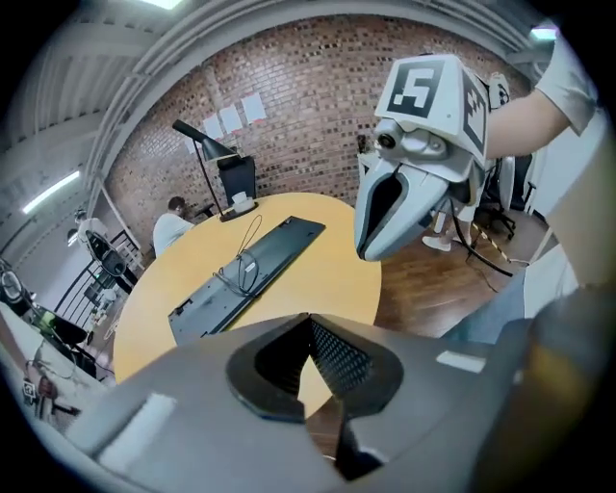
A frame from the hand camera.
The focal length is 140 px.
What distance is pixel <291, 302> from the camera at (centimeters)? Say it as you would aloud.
Twenty-five centimetres.

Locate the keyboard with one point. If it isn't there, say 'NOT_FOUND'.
<244, 268>

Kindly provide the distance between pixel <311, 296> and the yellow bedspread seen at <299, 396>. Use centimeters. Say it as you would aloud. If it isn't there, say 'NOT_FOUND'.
NOT_FOUND

